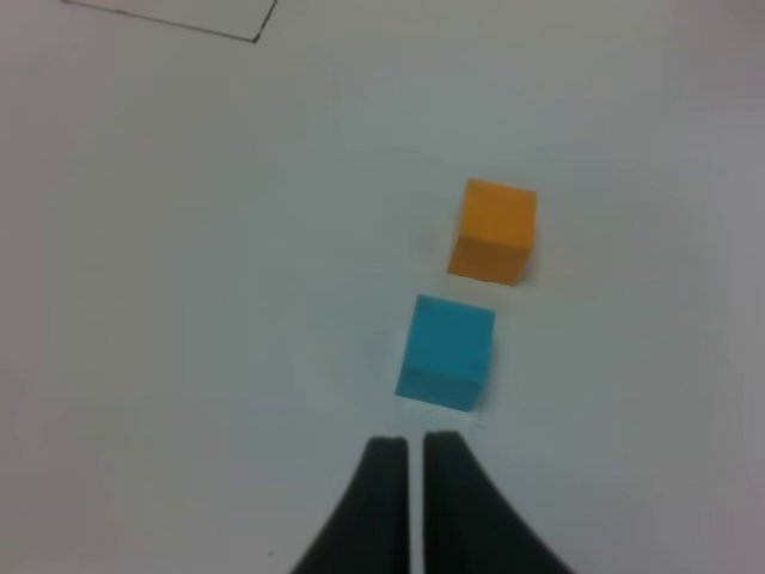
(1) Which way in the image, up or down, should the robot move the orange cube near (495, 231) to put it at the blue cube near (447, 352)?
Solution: down
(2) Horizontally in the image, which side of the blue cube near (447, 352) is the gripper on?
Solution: left
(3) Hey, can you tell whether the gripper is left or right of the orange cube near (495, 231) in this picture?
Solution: left
